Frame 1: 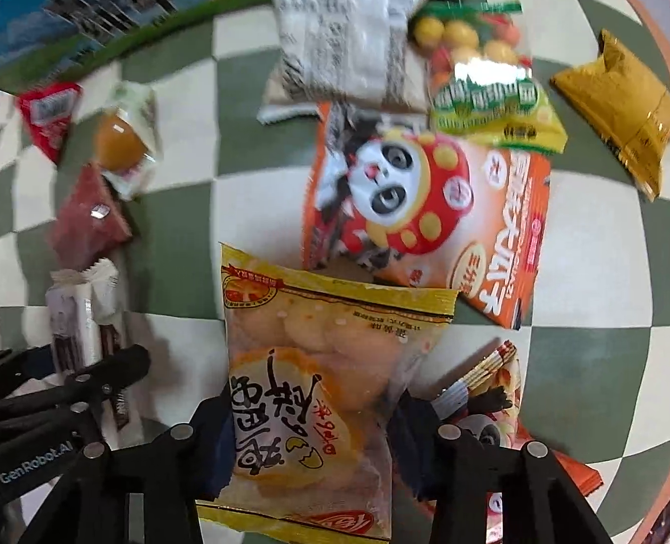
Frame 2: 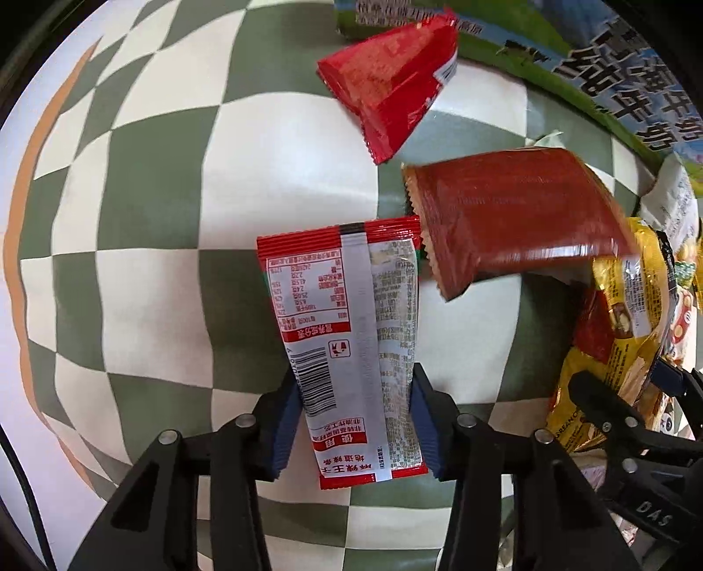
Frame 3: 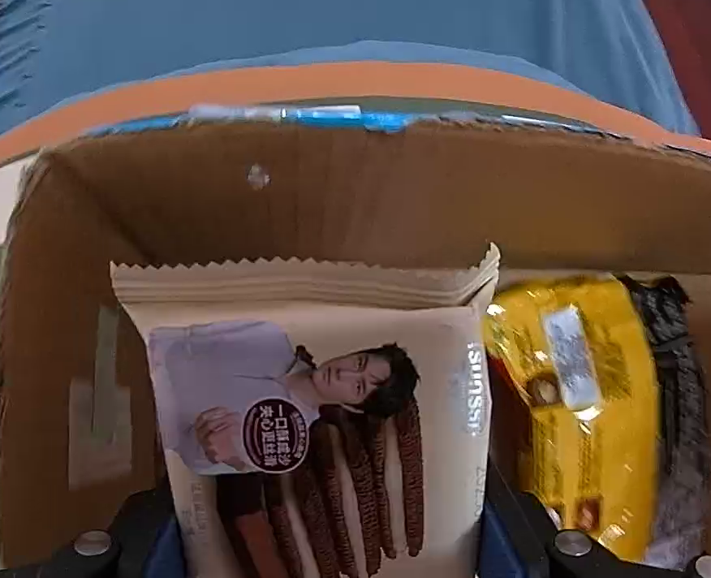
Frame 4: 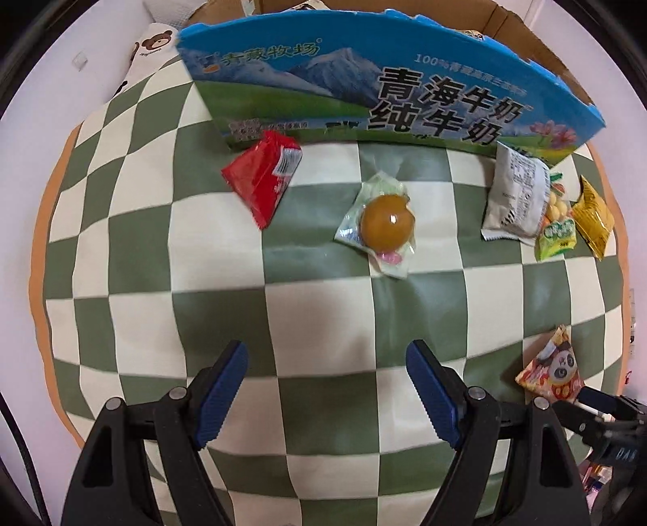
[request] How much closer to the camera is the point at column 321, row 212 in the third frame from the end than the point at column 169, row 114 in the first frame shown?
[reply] 0.05 m
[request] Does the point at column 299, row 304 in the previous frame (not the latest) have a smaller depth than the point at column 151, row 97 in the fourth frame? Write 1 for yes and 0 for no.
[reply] 1
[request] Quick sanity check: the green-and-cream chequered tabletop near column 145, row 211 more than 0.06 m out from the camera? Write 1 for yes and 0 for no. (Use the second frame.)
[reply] 1
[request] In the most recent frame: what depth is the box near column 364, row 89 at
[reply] About 0.11 m
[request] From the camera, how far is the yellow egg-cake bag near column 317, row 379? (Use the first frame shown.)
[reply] About 0.10 m
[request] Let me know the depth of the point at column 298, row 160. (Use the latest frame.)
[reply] About 0.17 m
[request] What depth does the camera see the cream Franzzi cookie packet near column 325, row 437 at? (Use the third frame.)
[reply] About 0.08 m
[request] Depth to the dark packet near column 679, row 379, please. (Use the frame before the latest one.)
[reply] About 0.16 m
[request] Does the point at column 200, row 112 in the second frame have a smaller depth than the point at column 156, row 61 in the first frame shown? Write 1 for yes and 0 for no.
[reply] 1
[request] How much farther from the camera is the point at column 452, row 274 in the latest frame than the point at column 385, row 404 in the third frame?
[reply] 0.09 m
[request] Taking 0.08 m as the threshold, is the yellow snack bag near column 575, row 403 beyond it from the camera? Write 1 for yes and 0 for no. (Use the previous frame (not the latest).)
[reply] 1
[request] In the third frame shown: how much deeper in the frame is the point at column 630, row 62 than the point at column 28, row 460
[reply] About 0.56 m
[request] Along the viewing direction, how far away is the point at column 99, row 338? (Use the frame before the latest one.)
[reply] About 0.11 m
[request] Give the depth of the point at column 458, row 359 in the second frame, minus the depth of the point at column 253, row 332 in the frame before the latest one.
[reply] 0.04 m
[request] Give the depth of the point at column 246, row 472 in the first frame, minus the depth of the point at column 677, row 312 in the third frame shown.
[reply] -0.08 m
